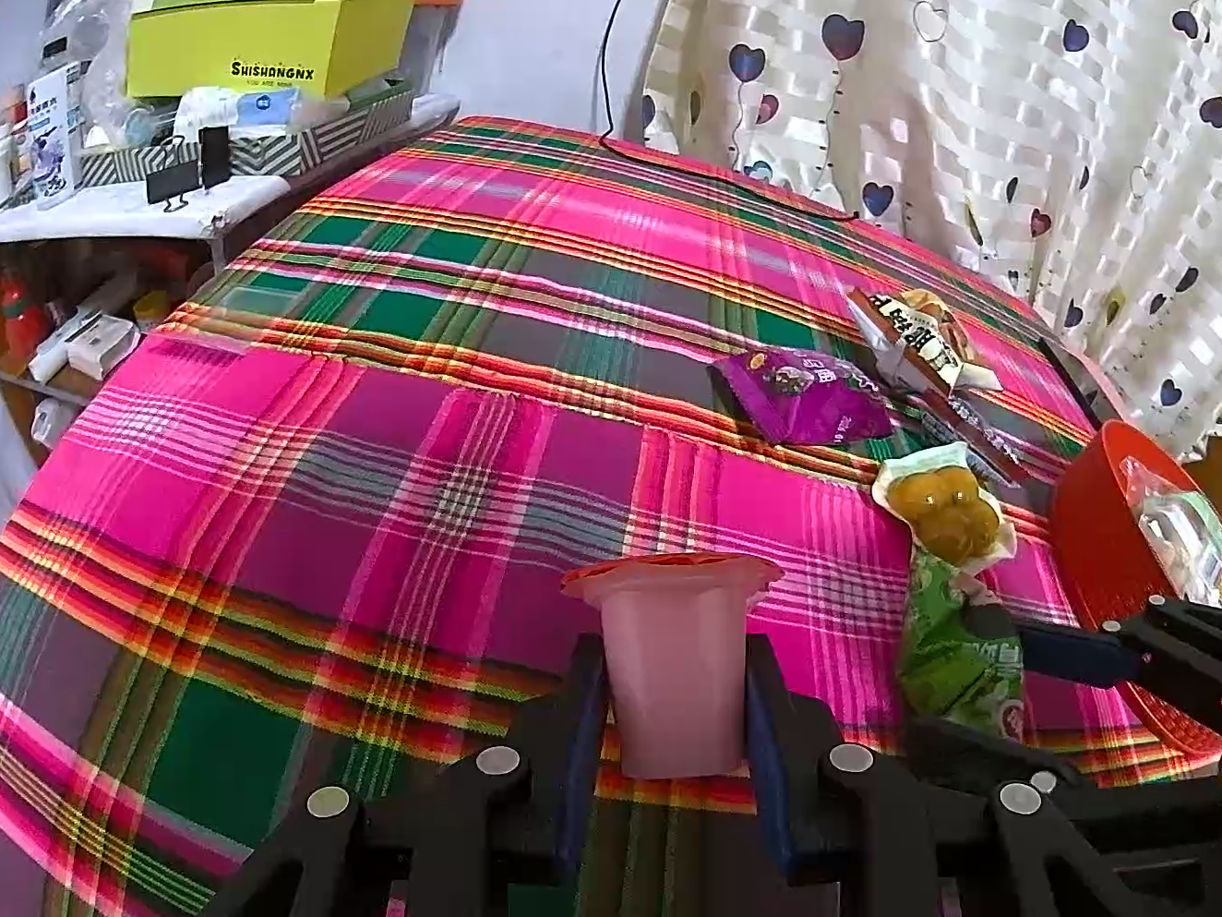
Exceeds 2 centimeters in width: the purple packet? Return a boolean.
True
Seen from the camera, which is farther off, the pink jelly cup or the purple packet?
My answer is the purple packet.
